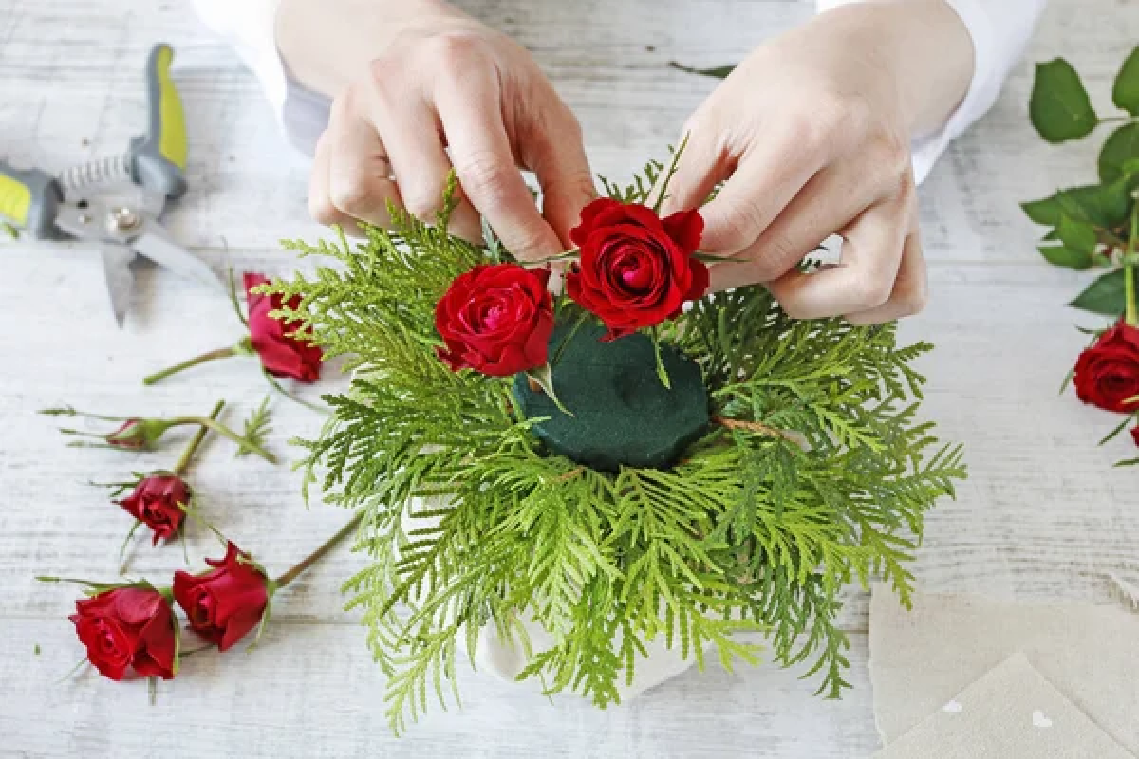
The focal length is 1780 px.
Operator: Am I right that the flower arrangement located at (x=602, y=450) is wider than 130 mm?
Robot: Yes.
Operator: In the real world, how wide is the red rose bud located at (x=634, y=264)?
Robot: Approx. 5 cm.
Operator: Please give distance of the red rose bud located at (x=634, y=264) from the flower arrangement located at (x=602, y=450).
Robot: Approx. 14 cm.
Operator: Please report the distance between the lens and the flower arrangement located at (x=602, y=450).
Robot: Approx. 77 cm.
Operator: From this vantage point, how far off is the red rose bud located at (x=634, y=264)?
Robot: Approx. 66 cm.
